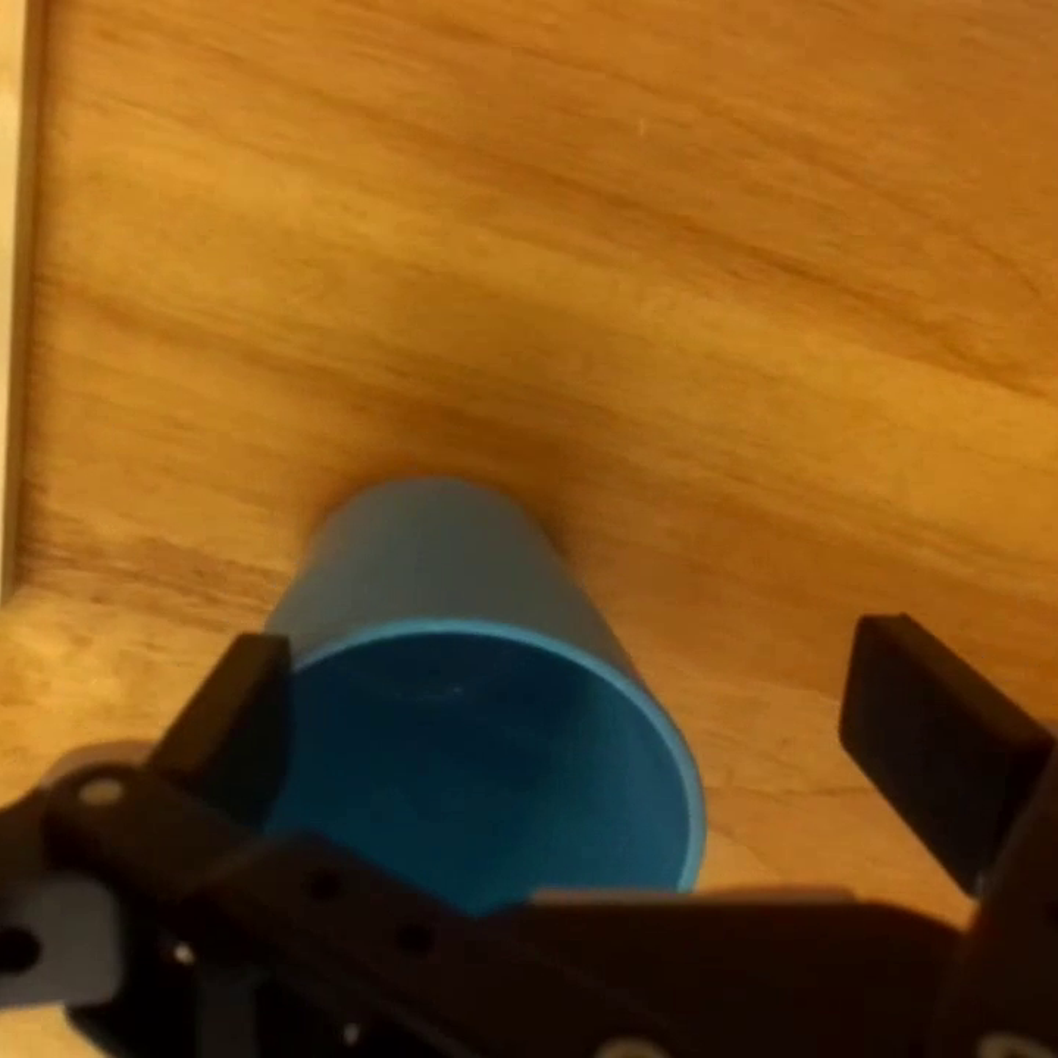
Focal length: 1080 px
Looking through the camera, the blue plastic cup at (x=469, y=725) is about 23.0 cm away.
